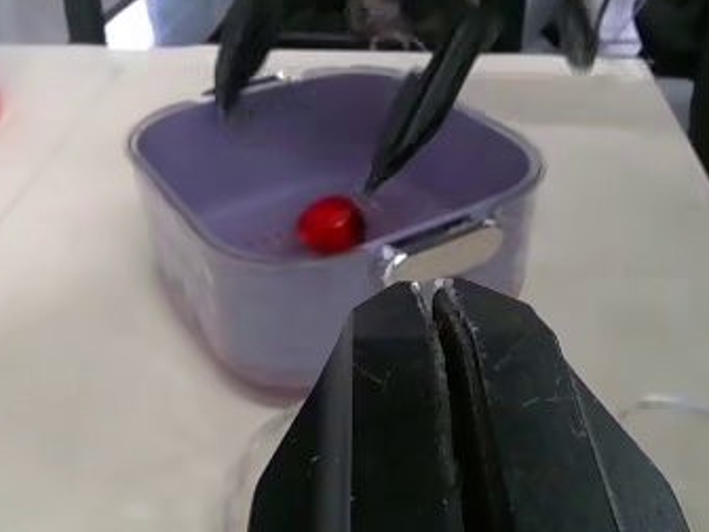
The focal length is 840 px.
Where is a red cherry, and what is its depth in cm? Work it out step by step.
Pixel: (334, 222)
Opposite edges: (298, 225), (363, 225)
Apparent size = 363 - 298 = 65 px
Real size ≈ 3.0 cm
Distance = focal length * real size / apparent size = 840 * 3.0 / 65 = 38.8 cm
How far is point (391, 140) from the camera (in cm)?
33.0
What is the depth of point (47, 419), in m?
0.326
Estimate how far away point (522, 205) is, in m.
0.326
